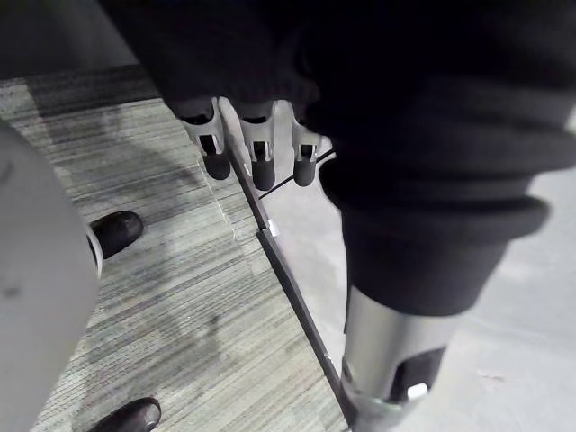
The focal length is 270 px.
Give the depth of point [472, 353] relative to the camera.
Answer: 14.0 in
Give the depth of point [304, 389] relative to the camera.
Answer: 27.7 in
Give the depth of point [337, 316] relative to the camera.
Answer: 23.1 in
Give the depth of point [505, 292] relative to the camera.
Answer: 11.6 in
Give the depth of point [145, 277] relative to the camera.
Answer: 21.9 in
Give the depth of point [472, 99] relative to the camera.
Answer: 1.6 in
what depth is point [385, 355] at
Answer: 2.4 in
